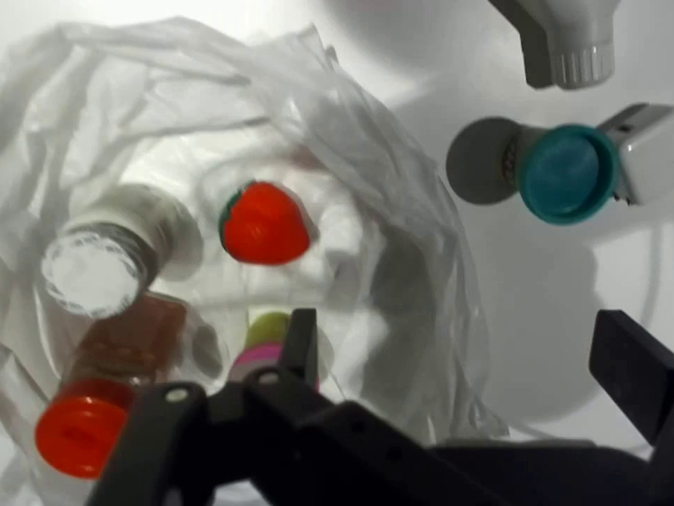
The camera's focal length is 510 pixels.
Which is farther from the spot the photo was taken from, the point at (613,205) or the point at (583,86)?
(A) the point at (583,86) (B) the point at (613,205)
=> B
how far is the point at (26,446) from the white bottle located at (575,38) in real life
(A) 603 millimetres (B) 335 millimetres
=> B
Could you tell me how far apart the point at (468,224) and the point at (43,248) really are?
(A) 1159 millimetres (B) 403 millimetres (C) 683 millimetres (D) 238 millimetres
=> D
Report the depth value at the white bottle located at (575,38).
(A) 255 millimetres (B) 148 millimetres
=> A
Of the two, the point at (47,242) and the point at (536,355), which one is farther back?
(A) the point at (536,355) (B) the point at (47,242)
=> A
